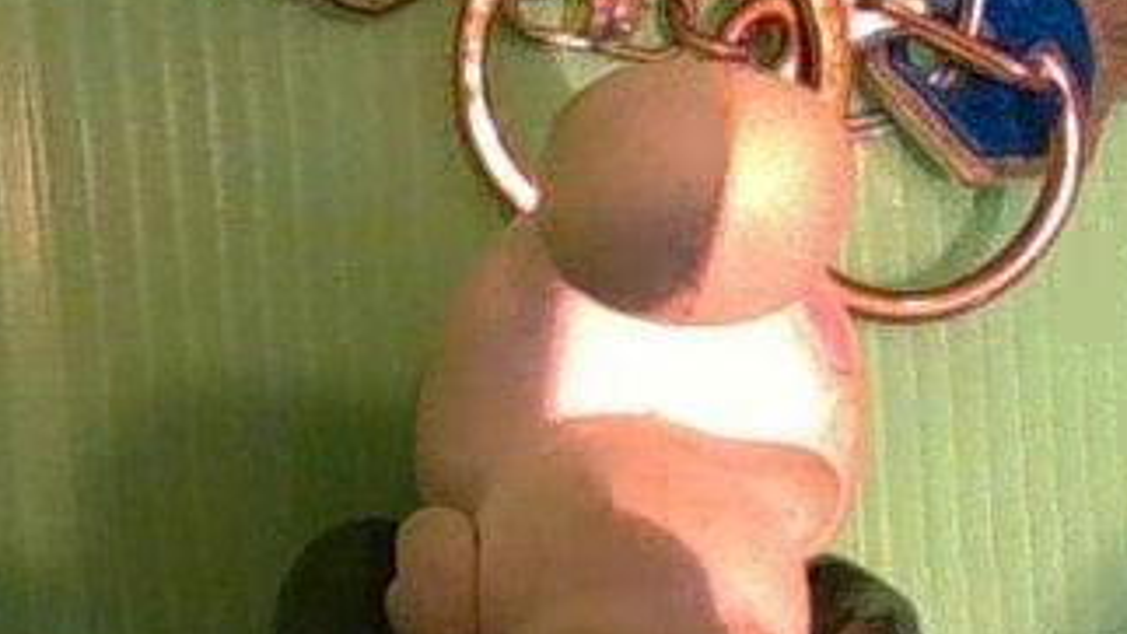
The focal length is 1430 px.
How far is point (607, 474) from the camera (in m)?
0.08
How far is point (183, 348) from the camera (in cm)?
10.1
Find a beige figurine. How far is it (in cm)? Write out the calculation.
Pixel: (642, 390)
Edges: (423, 408), (855, 476)
Apparent size = √((855 - 423)² + (476 - 408)²) = 437 px
True size ≈ 2.7 cm
Depth = focal length × true size / apparent size = 1430 × 2.7 / 437 = 8.8 cm
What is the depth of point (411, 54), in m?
0.10
